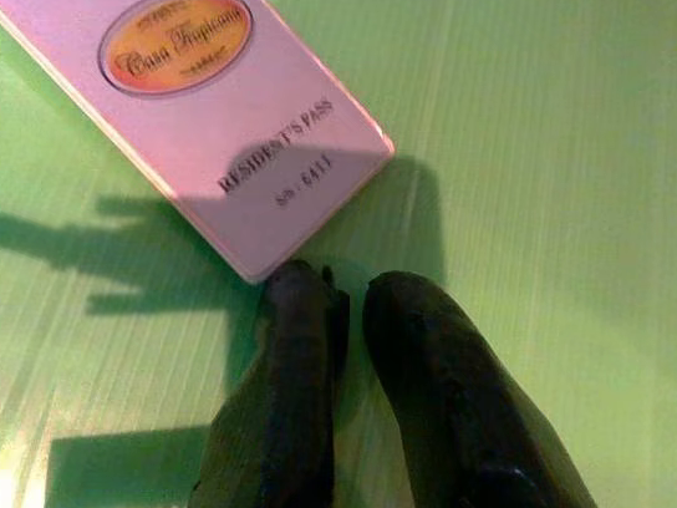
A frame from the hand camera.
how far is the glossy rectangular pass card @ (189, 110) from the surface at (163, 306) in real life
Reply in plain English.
The distance from the surface at (163, 306) to the glossy rectangular pass card @ (189, 110) is 1.6in.

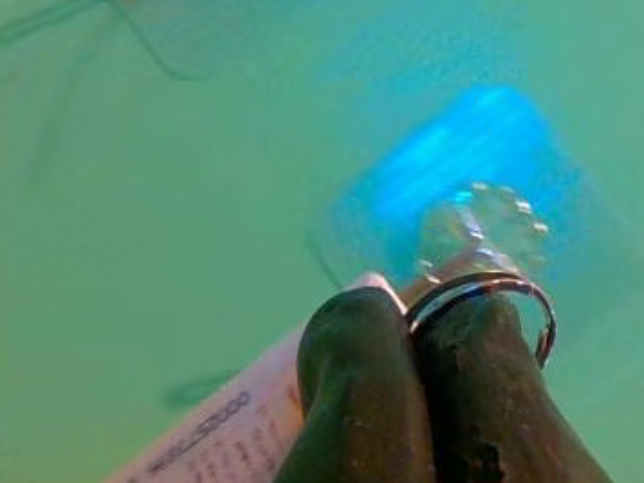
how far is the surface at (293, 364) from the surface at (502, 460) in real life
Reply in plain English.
The distance from the surface at (502, 460) to the surface at (293, 364) is 2.4in.

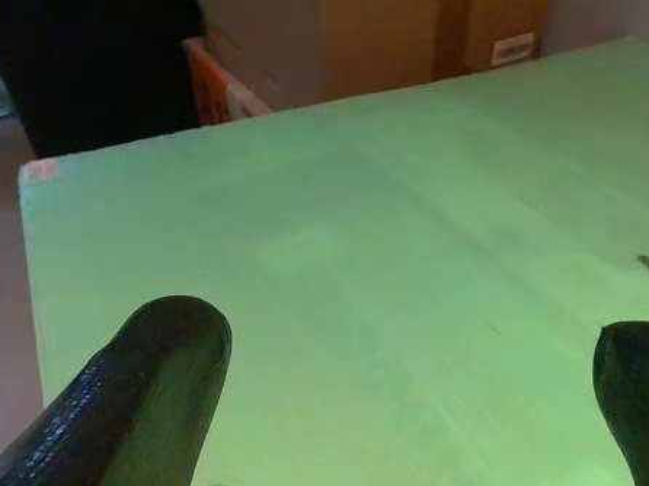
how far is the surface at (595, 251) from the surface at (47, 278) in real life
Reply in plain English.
The distance from the surface at (47, 278) to the surface at (595, 251) is 11.7in.

